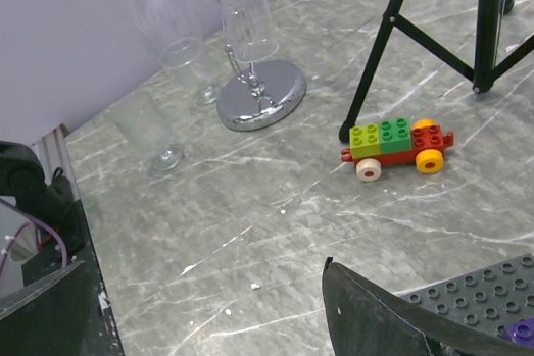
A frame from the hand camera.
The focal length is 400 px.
Which one is closer to the fingertips here, the baseplate at (489, 299) or the colourful toy brick car at (391, 142)? baseplate
